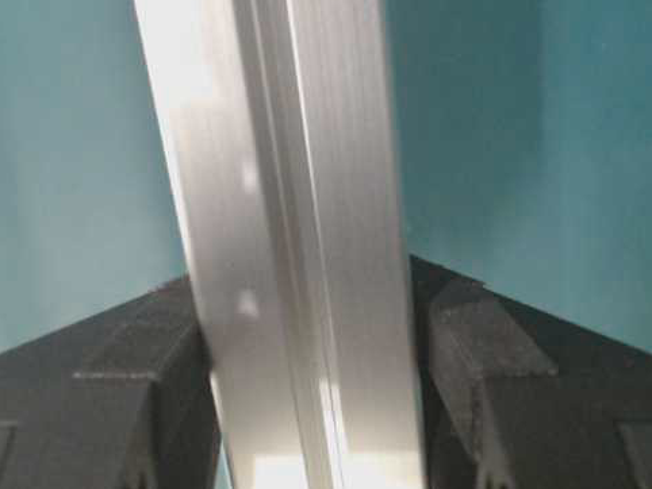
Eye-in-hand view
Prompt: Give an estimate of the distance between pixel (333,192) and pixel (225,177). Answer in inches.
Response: around 0.5 inches

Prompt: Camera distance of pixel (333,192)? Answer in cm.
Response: around 11.3 centimeters

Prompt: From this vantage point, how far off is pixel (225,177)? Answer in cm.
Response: around 11.1 centimeters

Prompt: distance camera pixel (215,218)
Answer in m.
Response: around 0.112 meters

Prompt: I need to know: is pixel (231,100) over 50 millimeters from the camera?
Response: yes

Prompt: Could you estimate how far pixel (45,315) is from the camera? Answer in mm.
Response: around 300 millimeters

